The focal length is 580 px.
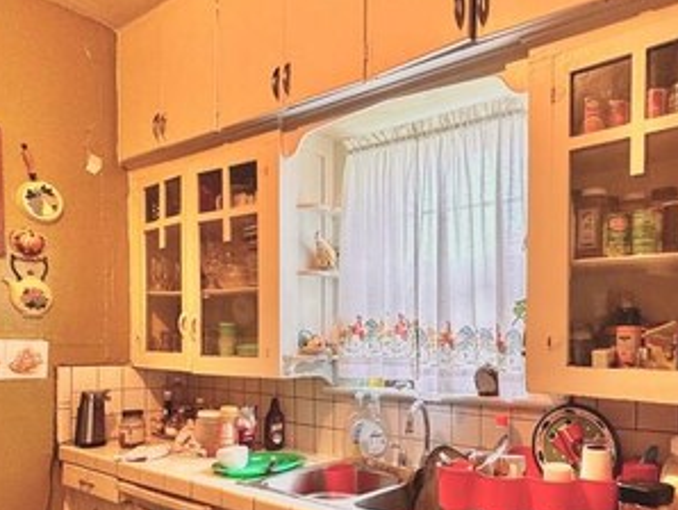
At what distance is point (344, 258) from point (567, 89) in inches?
43.0

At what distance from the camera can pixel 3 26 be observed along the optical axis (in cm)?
250

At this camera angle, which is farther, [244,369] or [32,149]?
[32,149]

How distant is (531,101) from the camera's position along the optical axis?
143 cm

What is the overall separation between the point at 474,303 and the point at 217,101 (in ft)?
3.76

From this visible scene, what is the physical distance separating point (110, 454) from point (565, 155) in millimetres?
1905

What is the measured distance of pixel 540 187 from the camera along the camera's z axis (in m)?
1.39

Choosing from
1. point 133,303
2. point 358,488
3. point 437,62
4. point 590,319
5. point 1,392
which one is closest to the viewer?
point 590,319

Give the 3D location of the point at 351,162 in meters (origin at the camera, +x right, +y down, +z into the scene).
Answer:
(0.07, -0.33, 2.34)

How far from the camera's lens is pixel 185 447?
2229mm

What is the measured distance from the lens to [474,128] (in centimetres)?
200

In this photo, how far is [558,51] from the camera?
4.63 feet

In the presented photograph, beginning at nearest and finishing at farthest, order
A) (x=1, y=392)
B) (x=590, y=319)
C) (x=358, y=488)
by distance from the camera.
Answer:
1. (x=590, y=319)
2. (x=358, y=488)
3. (x=1, y=392)

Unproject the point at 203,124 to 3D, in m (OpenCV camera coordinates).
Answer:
(-0.46, -0.44, 2.27)

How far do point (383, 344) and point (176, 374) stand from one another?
1.15 meters

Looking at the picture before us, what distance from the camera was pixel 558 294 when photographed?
52.2 inches

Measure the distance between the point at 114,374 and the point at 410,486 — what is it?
149 centimetres

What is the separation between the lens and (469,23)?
1511 millimetres

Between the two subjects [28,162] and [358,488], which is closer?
[358,488]

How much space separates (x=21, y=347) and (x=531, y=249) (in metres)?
1.97

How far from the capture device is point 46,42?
8.51ft

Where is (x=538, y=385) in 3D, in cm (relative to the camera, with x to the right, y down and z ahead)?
(49, 32, 132)

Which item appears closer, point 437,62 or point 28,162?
point 437,62
